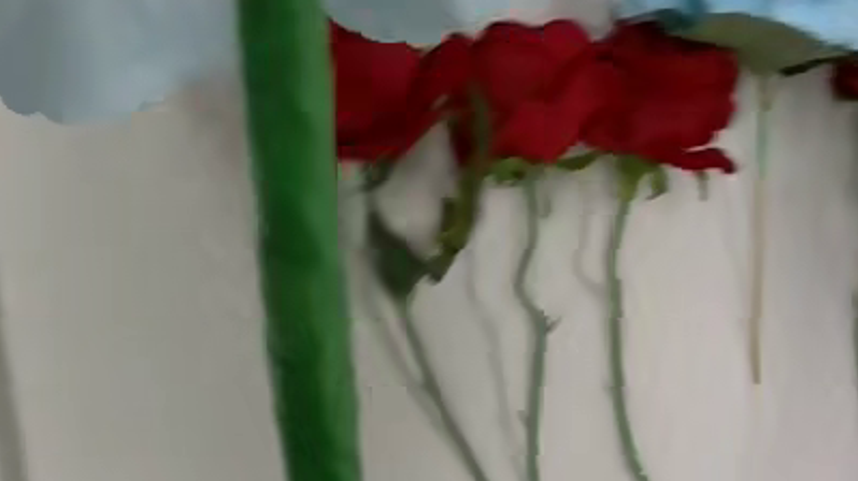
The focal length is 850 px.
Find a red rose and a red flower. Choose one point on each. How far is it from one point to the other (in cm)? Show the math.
Red rose: at (661, 95), depth ~ 38.4 cm
Red flower: at (538, 95), depth ~ 35.8 cm
Offset across the image ~ 6.2 cm
Depth offset = 38.4 - 35.8 = 2.6 cm
Total distance = sqrt(offset across the image**2 + depth offset**2) = sqrt(6.2**2 + 2.6**2) = 6.7 cm
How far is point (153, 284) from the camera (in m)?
0.367
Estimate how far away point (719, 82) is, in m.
0.389
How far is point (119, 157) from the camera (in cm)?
35.0
